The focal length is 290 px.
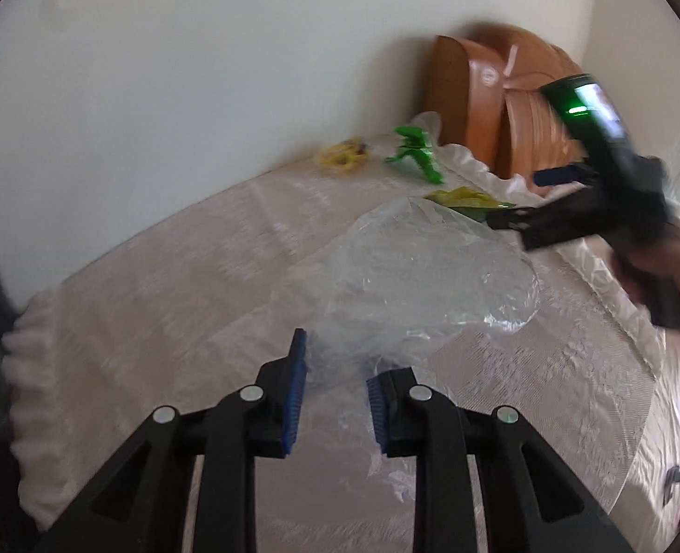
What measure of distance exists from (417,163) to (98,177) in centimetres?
39.8

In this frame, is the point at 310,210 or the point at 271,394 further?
the point at 310,210

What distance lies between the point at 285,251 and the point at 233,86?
20.6 centimetres

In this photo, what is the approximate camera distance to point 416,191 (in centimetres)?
34.0

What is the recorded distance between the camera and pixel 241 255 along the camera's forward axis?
268 mm

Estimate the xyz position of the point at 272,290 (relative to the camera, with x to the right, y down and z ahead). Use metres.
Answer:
(-0.058, 0.012, 0.243)

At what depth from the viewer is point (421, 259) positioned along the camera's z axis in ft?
0.379

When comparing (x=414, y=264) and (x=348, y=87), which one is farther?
(x=348, y=87)

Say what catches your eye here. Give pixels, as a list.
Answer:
- crumpled clear plastic bag (423, 267)
- lace tablecloth (176, 295)

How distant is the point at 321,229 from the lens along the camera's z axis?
0.293 meters

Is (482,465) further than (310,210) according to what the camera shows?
No

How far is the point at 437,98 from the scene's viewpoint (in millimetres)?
386

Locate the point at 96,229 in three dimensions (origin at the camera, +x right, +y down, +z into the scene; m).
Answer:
(-0.295, -0.055, 0.252)

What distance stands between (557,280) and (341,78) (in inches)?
14.88

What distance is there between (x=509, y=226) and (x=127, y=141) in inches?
14.83

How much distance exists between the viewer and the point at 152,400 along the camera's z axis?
173mm

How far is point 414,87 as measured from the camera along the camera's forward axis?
1.322 feet

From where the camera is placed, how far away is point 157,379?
185mm
